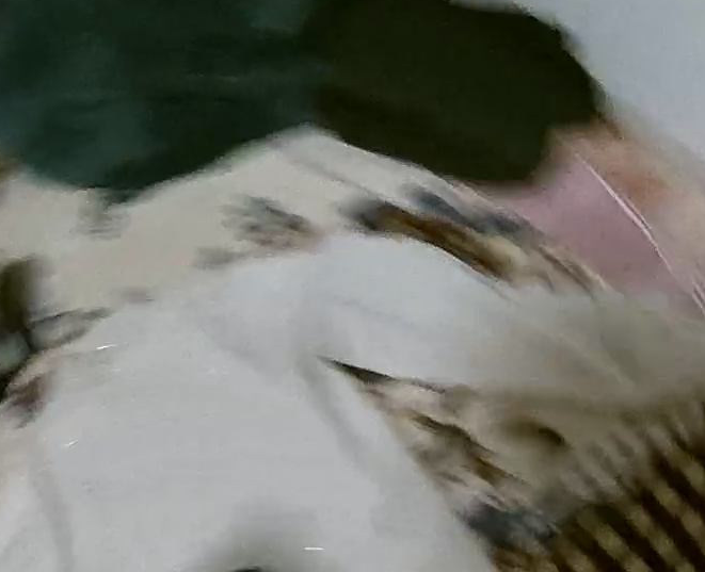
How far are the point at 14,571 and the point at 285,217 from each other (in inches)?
17.84

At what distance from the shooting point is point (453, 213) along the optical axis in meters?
0.597

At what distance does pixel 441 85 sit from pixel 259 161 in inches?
8.53

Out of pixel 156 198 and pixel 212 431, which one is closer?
pixel 212 431

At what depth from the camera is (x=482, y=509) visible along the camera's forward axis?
1.470 ft

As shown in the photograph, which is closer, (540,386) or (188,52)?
(540,386)

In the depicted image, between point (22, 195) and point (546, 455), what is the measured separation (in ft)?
2.643

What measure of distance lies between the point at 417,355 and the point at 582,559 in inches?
8.13

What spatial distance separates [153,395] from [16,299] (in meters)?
0.304

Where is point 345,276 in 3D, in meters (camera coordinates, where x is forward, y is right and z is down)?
(0.585, -0.007, -0.009)

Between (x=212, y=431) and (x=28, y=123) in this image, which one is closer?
(x=212, y=431)

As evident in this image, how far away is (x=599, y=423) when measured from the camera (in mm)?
450

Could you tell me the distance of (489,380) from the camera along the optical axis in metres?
0.494

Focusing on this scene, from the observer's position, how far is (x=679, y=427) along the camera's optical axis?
0.427 meters

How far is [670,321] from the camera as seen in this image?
0.474m

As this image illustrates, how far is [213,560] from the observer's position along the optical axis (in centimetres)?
48.9

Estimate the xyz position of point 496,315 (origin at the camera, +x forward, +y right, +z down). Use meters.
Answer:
(0.519, 0.115, 0.024)

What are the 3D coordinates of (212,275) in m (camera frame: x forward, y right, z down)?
(0.648, -0.140, -0.013)

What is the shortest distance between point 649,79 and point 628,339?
28.7cm

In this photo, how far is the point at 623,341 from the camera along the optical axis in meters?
0.477

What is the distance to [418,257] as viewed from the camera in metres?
0.572
